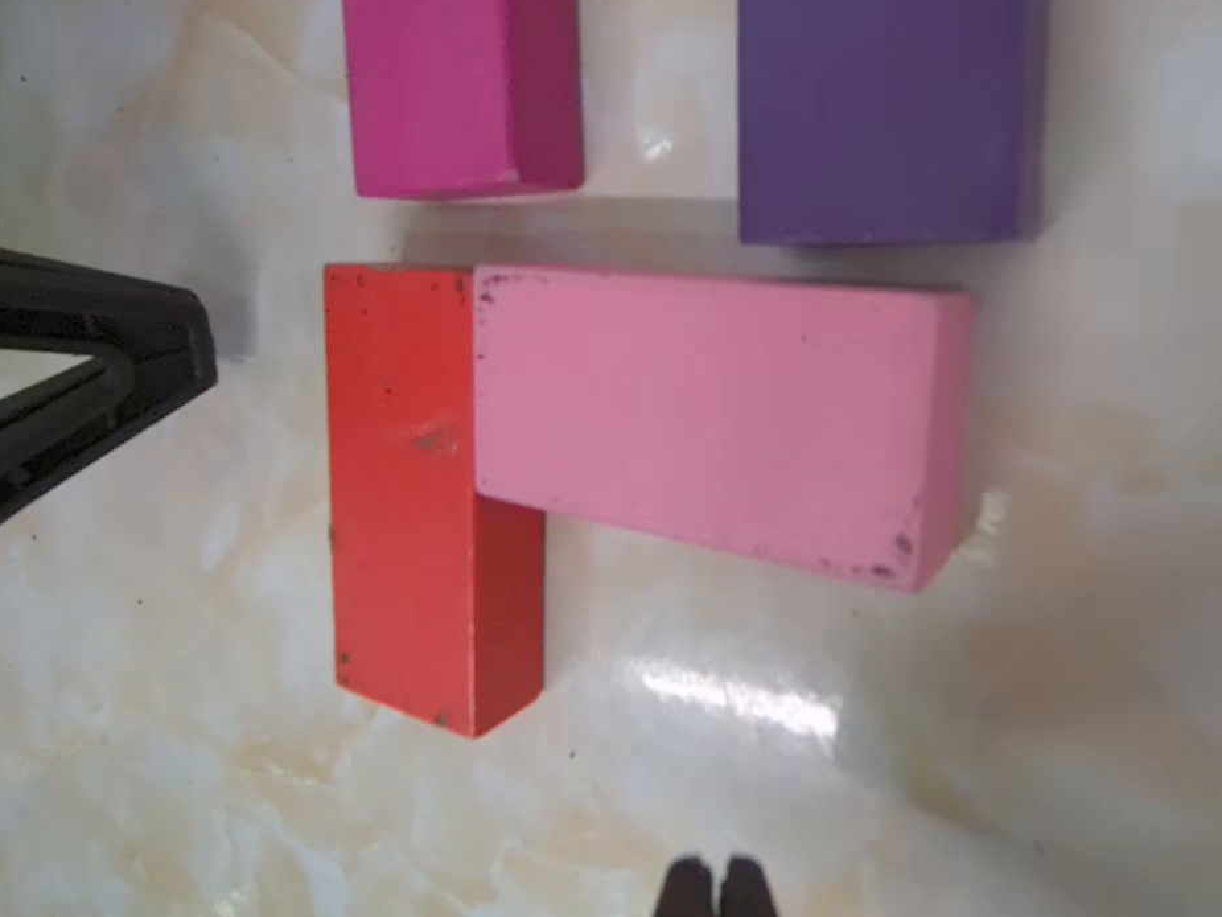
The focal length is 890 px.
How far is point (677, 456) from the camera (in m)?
0.105
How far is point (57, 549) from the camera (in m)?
0.204
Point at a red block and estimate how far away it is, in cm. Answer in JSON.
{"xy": [436, 551], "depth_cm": 12.4}
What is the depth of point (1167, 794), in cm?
9.7
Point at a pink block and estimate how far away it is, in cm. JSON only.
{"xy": [727, 412], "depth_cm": 10.1}
